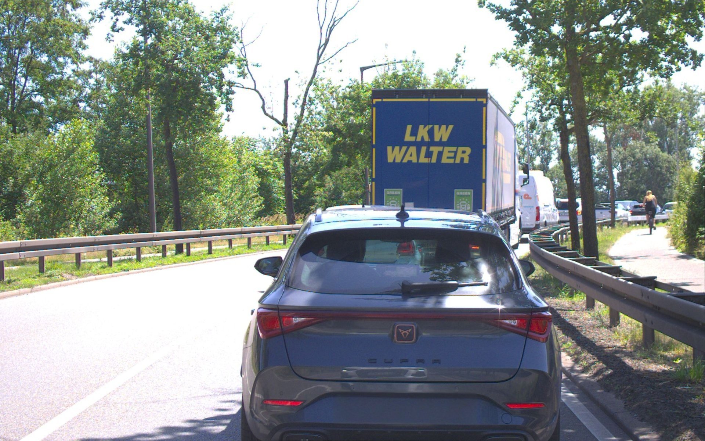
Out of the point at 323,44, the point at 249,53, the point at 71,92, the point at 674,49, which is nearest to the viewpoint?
the point at 674,49

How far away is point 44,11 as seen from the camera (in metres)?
59.4

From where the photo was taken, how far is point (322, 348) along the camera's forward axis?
19.5ft

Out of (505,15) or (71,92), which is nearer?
(505,15)

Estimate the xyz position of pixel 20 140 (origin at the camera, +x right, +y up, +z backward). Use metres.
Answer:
(-12.79, 2.91, -48.73)

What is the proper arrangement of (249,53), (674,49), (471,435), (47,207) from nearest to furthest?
(471,435), (674,49), (249,53), (47,207)

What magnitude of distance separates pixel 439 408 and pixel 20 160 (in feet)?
147

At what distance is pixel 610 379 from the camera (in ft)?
32.8

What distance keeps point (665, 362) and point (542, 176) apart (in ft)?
126

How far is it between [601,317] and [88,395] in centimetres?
699

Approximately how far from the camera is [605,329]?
13161 millimetres

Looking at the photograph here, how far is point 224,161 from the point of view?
48.1 metres

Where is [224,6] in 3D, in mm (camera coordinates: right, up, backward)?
(-3510, 5842, -35302)

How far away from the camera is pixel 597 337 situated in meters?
12.6

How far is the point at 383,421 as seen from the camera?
5871 mm

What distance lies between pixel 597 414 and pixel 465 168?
18.7 metres

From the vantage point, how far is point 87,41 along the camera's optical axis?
61.1 metres

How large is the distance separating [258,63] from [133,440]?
96.0ft

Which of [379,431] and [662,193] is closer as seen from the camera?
[379,431]

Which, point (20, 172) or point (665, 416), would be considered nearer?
point (665, 416)

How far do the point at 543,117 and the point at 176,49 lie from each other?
976cm

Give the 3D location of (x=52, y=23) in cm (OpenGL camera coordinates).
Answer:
(-1394, 893, -5891)

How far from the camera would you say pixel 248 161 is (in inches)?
2202
